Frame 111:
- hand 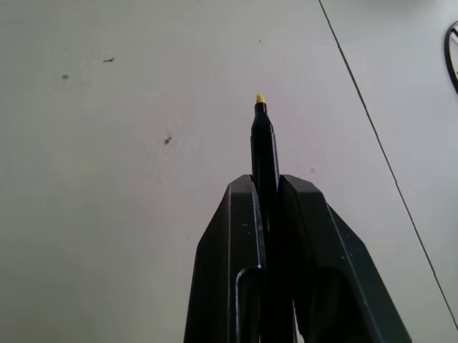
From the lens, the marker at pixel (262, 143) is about 0.094 metres away.
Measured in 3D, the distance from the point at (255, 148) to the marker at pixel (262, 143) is 0.003 metres.
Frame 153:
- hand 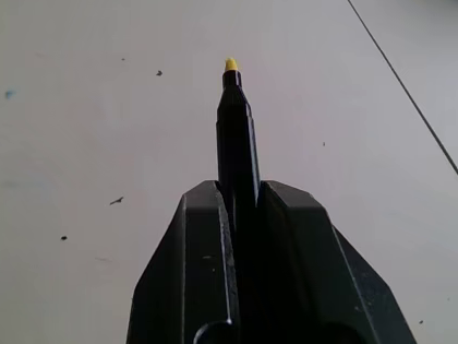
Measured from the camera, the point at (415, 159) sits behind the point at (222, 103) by 0.133 metres.
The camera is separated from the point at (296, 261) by 0.066 metres.
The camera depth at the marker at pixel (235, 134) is 0.097 metres.
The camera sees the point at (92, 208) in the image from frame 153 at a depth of 0.166 metres.
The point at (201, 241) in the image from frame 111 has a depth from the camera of 0.067 metres.
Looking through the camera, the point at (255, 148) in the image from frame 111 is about 0.094 metres away.
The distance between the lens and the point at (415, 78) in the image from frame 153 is 0.265 metres.
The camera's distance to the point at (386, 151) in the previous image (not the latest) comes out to 0.234 metres.
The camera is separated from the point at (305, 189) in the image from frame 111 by 0.077 metres.
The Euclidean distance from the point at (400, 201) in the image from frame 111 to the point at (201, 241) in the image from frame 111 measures 0.216 metres.
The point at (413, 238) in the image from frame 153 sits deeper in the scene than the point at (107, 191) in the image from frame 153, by 0.041 metres.
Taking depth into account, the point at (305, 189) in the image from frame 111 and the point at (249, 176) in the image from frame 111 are 0.024 metres apart.
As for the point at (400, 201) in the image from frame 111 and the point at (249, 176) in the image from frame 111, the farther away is the point at (400, 201) in the image from frame 111.
